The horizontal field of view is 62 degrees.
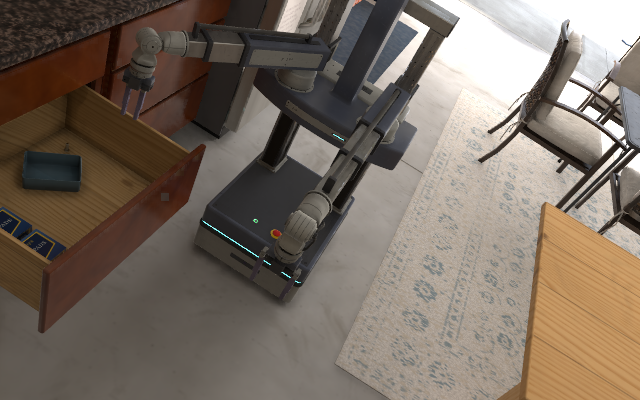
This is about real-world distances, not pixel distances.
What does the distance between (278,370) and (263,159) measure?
0.898 meters

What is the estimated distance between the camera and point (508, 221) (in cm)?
332.4

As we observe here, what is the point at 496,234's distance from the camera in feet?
10.417

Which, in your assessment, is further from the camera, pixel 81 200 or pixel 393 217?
pixel 393 217

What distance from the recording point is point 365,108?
1.954 meters

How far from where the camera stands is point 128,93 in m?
1.588

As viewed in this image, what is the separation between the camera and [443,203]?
3181 mm

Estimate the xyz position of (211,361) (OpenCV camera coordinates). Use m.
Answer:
(-0.392, 0.583, 1.926)

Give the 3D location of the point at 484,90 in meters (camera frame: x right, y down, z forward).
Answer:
(1.423, -0.947, 4.616)

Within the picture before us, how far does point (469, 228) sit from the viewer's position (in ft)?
10.201

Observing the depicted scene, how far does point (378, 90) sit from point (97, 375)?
55.76 inches

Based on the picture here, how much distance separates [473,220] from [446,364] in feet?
3.595

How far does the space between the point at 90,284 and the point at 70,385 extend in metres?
0.448

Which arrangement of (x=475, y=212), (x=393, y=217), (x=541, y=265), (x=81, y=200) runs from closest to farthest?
(x=541, y=265)
(x=81, y=200)
(x=393, y=217)
(x=475, y=212)

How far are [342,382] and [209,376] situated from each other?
52.3cm

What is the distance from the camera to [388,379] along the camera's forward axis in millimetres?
2165

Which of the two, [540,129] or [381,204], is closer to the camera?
[381,204]

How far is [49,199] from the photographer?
1.613 meters

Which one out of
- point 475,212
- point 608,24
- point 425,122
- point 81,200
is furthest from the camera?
point 608,24

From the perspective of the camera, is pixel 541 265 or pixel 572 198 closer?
pixel 541 265

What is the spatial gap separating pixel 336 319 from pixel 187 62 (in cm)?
124.4

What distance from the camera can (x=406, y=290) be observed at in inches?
100.63

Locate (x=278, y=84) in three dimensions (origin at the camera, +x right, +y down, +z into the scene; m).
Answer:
(-0.144, -0.400, 1.849)
